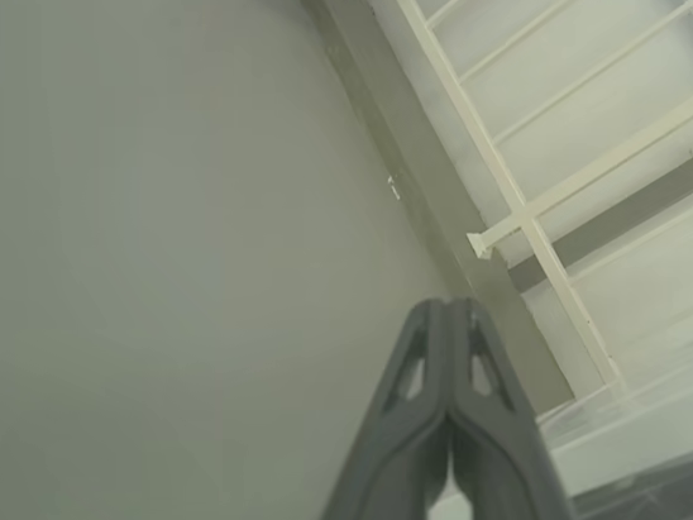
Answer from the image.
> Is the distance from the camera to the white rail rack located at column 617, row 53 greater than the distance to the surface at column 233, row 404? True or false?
True
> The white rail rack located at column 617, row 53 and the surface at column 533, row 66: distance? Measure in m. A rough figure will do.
About 0.20 meters
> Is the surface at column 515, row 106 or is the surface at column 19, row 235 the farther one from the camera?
The surface at column 515, row 106
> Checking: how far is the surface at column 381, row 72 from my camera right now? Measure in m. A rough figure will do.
About 1.66 meters
